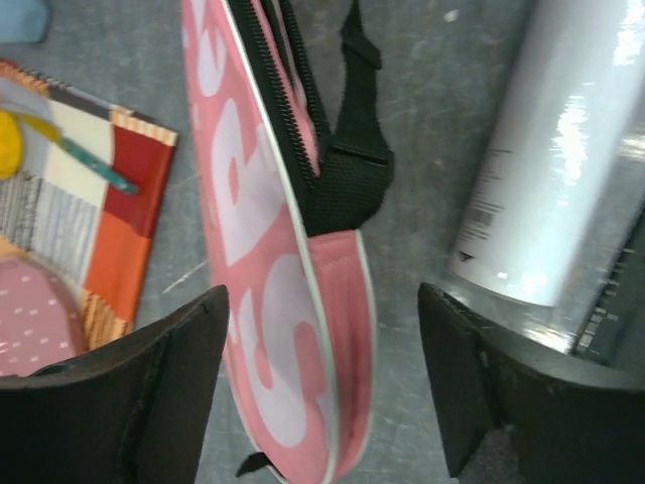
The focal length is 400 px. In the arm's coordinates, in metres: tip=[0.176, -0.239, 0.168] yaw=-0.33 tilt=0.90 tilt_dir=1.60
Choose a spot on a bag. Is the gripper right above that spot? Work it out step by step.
Bag: at (289, 187)
Spot straight below the gripper: (414, 257)
Gap right in the image ≈ -0.005 m
Gap up in the image ≈ 0.039 m
Image right, in the arm's axes = (cos(yaw), sin(yaw)) = (cos(-0.33), sin(-0.33)) = (0.946, -0.324)
Image up, in the arm's axes = (-sin(yaw), cos(yaw)) = (0.324, 0.946)
Move = gap right × image right + gap up × image up = -0.005 × (0.946, -0.324) + 0.039 × (0.324, 0.946) = (0.008, 0.039) m
Target = tip + move = (0.176, -0.239) + (0.008, 0.039) = (0.184, -0.200) m
Distance to move = √(0.008² + 0.039²) = 0.040 m
Lined up (within 0.02 m)? 0.040 ≥ 0.02, so no
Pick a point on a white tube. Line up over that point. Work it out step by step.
White tube: at (569, 103)
Spot straight below the gripper: (414, 257)
Gap right in the image ≈ 0.091 m
Gap up in the image ≈ 0.085 m
Image right, in the arm's axes = (cos(yaw), sin(yaw)) = (cos(-0.33), sin(-0.33)) = (0.946, -0.324)
Image up, in the arm's axes = (-sin(yaw), cos(yaw)) = (0.324, 0.946)
Move = gap right × image right + gap up × image up = 0.091 × (0.946, -0.324) + 0.085 × (0.324, 0.946) = (0.114, 0.051) m
Target = tip + move = (0.176, -0.239) + (0.114, 0.051) = (0.290, -0.188) m
Distance to move = √(0.114² + 0.051²) = 0.125 m
Already lined up (within 0.02 m)? 0.125 ≥ 0.02, so no
